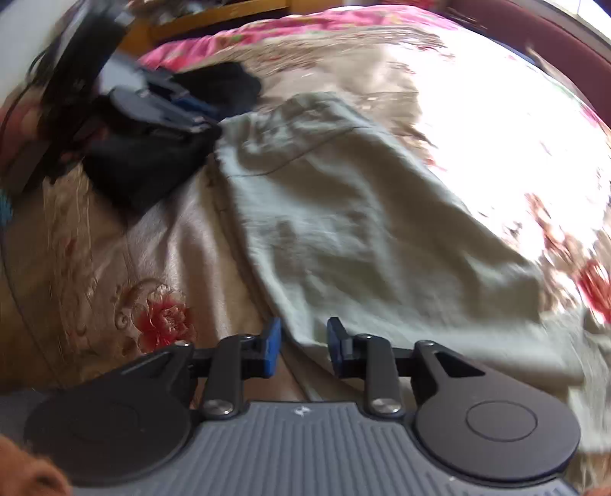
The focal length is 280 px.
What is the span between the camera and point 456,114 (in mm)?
288

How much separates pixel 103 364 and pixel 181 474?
0.641 feet

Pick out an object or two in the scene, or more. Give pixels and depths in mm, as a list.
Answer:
- pants (343,210): 181 mm
- black cloth (145,168): 214 mm

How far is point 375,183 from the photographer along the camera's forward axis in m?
0.186

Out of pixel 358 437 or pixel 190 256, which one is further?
pixel 190 256

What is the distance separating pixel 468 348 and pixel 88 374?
0.896ft

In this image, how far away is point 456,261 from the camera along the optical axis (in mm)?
158

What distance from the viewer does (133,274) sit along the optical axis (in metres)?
0.194

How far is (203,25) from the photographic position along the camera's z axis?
795 millimetres

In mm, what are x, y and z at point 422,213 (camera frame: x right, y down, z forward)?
(79, -28, 173)

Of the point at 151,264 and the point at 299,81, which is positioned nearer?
the point at 151,264

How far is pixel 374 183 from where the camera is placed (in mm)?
186

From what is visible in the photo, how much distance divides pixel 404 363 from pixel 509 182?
27.3cm

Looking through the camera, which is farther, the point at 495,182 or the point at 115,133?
the point at 495,182

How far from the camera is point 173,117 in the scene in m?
0.174

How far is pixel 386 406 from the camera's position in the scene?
0.054 m

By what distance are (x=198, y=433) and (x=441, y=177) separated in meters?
0.259

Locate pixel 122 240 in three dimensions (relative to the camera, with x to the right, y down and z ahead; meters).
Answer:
(-0.158, -0.014, 0.213)
